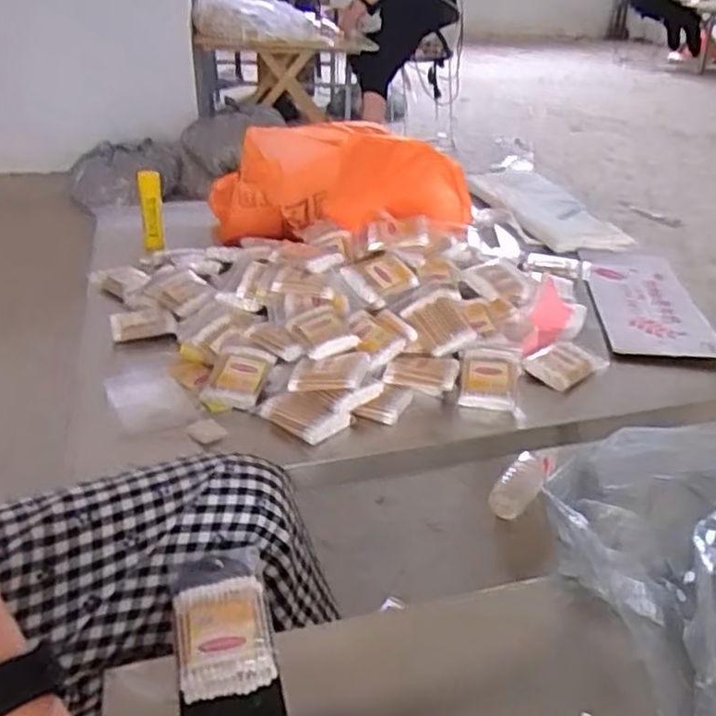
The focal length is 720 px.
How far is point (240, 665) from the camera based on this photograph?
0.448 metres

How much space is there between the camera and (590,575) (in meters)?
0.491

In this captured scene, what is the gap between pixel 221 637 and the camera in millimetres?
464

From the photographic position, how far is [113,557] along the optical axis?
0.499 meters

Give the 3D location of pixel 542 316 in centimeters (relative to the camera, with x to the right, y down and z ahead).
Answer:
(23.0, -5.1, 88.4)

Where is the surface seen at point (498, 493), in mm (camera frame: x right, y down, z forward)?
(254, 243, 1290)

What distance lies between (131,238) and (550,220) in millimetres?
747

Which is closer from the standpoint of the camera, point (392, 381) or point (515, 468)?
point (392, 381)

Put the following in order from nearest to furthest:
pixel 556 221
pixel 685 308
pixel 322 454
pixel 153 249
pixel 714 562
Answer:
pixel 714 562 < pixel 322 454 < pixel 685 308 < pixel 153 249 < pixel 556 221

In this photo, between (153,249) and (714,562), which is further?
(153,249)

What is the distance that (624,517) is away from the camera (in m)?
0.526

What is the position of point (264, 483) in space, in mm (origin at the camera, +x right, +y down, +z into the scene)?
(-75, 100, 585)

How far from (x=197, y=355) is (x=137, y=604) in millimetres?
350

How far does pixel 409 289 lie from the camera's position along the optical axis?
815mm

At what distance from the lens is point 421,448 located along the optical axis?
69.0cm

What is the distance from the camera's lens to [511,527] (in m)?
1.273

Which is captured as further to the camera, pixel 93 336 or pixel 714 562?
pixel 93 336

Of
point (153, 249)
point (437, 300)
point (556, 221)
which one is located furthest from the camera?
point (556, 221)

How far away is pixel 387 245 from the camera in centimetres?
86.0

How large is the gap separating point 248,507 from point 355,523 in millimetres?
700

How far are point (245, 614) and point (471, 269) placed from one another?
20.94 inches

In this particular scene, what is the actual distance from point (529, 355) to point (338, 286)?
0.229m

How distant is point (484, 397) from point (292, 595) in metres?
0.275
